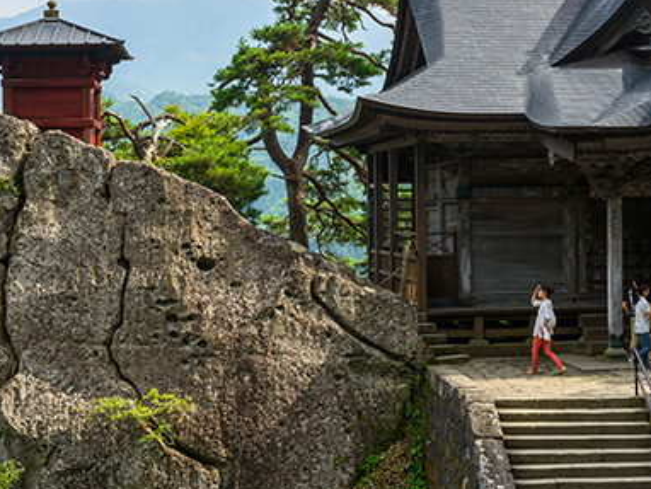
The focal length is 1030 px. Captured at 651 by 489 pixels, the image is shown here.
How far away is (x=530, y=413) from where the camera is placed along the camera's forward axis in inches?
543

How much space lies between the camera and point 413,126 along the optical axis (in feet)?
59.0

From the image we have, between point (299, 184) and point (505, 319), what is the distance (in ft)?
33.1

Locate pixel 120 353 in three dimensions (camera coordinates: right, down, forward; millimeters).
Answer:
(-3116, 1644, 15929)

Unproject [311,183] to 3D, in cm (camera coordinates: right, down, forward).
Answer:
(-41, -173, 2900)

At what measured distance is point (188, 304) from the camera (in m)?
16.1

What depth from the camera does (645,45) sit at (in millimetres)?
19975

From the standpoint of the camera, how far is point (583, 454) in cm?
1307

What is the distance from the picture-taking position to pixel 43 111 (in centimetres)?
2119

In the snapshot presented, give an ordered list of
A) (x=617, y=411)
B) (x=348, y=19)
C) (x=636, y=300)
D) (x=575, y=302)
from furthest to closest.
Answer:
(x=348, y=19), (x=575, y=302), (x=636, y=300), (x=617, y=411)

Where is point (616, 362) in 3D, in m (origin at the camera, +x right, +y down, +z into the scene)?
(4.76, 1.92, 16.99)

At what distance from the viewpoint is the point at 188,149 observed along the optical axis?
24.3m

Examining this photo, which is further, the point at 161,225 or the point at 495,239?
the point at 495,239

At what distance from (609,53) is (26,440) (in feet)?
42.2

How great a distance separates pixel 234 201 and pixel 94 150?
8.85 m

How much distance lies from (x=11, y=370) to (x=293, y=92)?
1275 centimetres

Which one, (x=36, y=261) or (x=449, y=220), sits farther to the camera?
(x=449, y=220)

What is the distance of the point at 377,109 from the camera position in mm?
17481

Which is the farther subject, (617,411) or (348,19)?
(348,19)

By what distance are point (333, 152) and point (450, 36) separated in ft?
29.9

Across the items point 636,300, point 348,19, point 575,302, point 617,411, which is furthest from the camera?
point 348,19

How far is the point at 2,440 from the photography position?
1598 cm

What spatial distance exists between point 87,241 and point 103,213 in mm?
485
